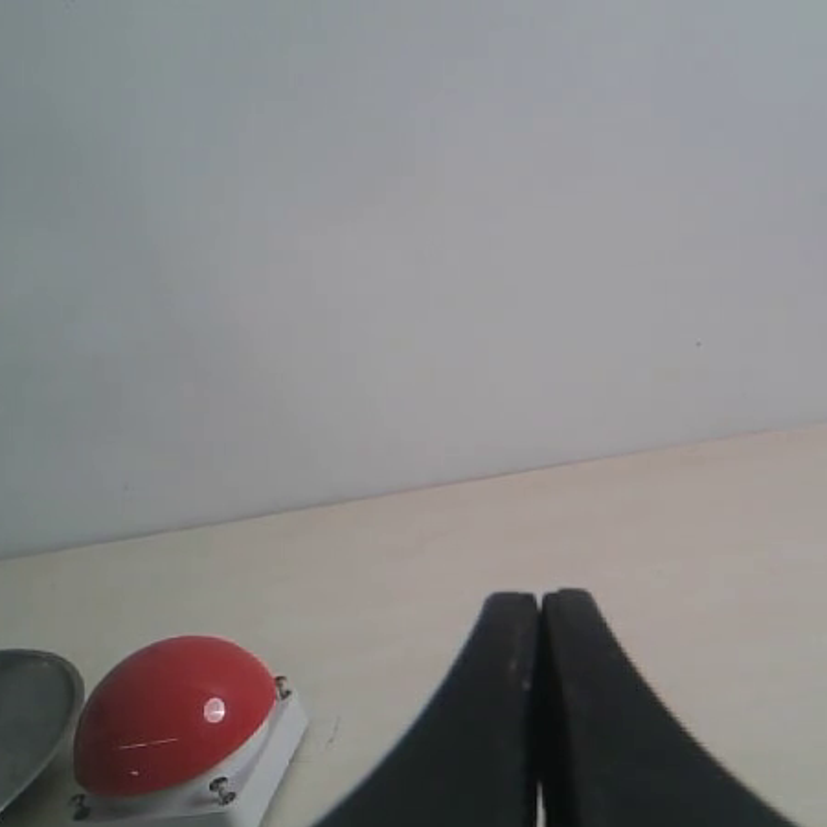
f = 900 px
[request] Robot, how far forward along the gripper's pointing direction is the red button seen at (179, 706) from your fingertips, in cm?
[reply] 23.7 centimeters
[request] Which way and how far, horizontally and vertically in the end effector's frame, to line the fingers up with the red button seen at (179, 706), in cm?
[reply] Left by 15.6 centimeters / down by 19.6 centimeters
